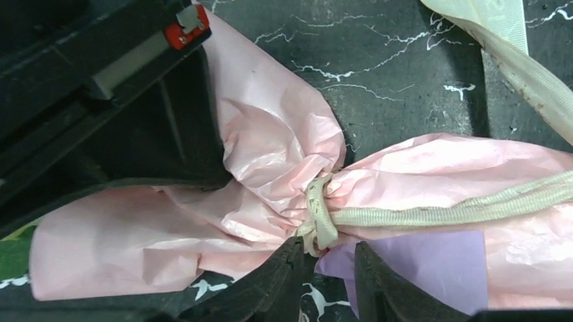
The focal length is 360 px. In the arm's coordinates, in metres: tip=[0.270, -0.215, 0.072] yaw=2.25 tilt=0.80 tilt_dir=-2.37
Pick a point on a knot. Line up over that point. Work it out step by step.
Knot: pixel (318, 233)
Where the gripper would land: (327, 246)
Gap right in the picture ≈ -0.004 m
Gap up in the picture ≈ 0.006 m
Picture right, in the arm's axes = (cos(yaw), sin(yaw)) = (cos(2.25), sin(2.25)) = (-0.628, 0.778)
Picture up, in the arm's axes = (-sin(yaw), cos(yaw)) = (-0.778, -0.628)
Move = gap right × picture right + gap up × picture up = -0.004 × (-0.628, 0.778) + 0.006 × (-0.778, -0.628) = (-0.002, -0.007) m
New position = tip + move = (0.270, -0.215) + (-0.002, -0.007) = (0.268, -0.222) m
Distance to move = √((-0.002)² + (-0.007)²) = 0.007 m
Lined up to begin with (within 0.02 m)? 0.007 < 0.02, so yes
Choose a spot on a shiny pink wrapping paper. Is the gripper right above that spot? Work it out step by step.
Shiny pink wrapping paper: pixel (129, 242)
Where the gripper would land: (327, 246)
Gap right in the picture ≈ -0.092 m
Gap up in the picture ≈ -0.001 m
Picture right, in the arm's axes = (cos(yaw), sin(yaw)) = (cos(2.25), sin(2.25)) = (-0.628, 0.778)
Picture up, in the arm's axes = (-sin(yaw), cos(yaw)) = (-0.778, -0.628)
Move = gap right × picture right + gap up × picture up = -0.092 × (-0.628, 0.778) + (-0.001) × (-0.778, -0.628) = (0.059, -0.071) m
New position = tip + move = (0.270, -0.215) + (0.059, -0.071) = (0.329, -0.286) m
Distance to move = √(0.059² + (-0.071)²) = 0.092 m
Lined up (within 0.02 m)? 0.092 ≥ 0.02, so no
